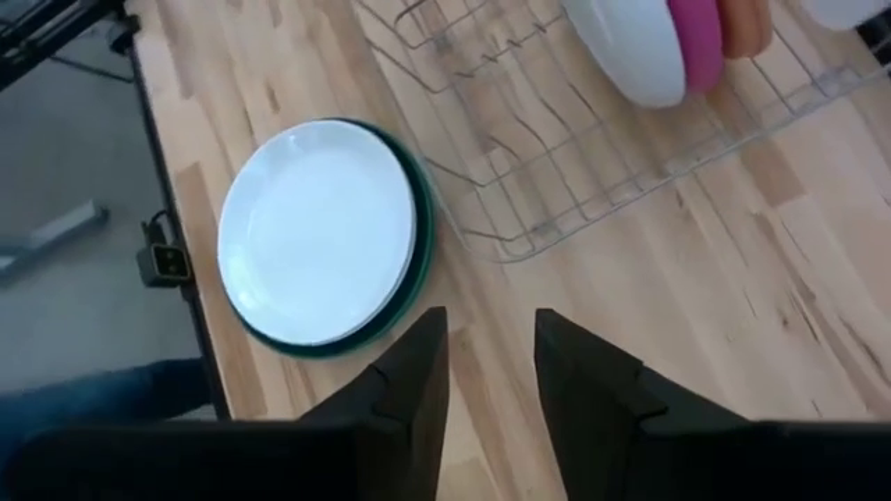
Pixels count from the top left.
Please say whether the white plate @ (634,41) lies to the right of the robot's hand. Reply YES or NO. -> YES
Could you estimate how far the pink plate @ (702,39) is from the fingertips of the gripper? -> 11 inches
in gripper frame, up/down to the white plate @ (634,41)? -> up 3 inches
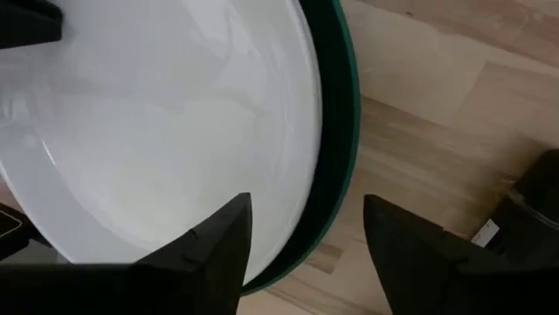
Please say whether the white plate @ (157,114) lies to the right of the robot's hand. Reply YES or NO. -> NO
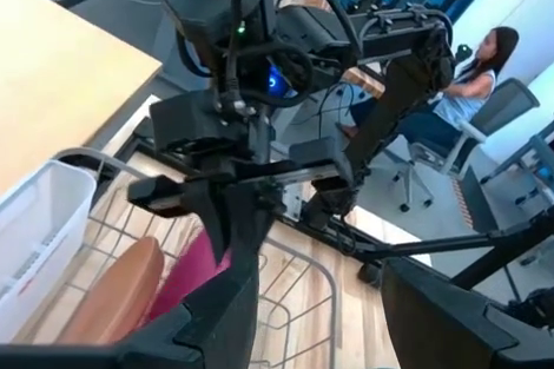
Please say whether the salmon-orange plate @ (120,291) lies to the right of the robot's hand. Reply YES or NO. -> NO
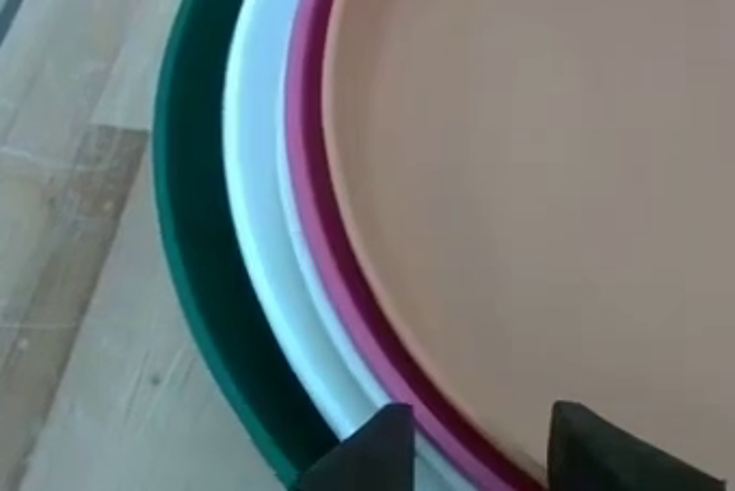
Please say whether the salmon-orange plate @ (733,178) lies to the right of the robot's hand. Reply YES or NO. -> YES
